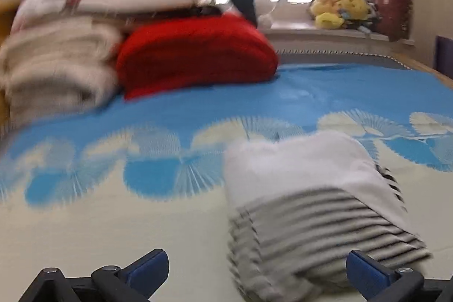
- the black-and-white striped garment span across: 129 millimetres
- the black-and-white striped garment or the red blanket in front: the black-and-white striped garment
